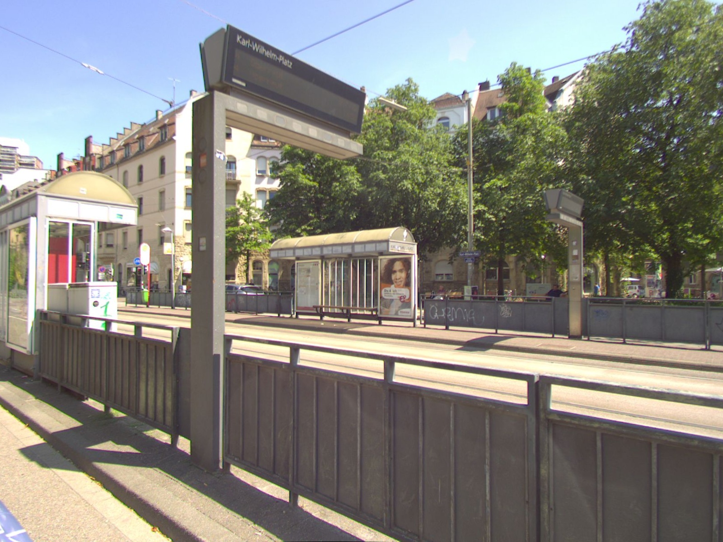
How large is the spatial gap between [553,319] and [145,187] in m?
46.5

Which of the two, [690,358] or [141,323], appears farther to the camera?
[690,358]

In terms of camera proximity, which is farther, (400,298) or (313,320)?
(313,320)

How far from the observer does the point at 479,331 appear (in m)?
12.6

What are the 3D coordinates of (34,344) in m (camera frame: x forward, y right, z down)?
(5.97, -4.50, 0.98)

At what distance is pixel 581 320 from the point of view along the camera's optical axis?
10755 millimetres

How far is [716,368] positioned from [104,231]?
10544mm

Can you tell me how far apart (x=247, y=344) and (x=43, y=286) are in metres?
5.33

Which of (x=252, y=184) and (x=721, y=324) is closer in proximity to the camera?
(x=721, y=324)

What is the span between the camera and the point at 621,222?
19133 millimetres

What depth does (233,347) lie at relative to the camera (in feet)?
34.1

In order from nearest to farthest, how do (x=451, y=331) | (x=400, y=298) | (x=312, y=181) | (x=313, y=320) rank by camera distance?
(x=451, y=331) < (x=400, y=298) < (x=313, y=320) < (x=312, y=181)

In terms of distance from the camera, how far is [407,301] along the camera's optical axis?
1355 cm

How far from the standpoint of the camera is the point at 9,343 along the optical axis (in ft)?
21.1

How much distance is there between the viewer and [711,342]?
9.16m

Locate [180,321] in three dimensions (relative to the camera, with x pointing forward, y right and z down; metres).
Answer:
(17.60, -7.21, 1.98)

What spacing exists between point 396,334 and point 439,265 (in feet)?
109

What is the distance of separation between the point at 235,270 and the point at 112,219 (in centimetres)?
3880

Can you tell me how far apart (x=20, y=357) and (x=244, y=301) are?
1238cm

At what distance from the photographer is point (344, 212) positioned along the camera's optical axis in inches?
1051

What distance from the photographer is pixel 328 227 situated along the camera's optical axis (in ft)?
88.3

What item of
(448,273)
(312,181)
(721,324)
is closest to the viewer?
(721,324)

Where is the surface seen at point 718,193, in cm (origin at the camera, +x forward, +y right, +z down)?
(2002, 1512, -320)
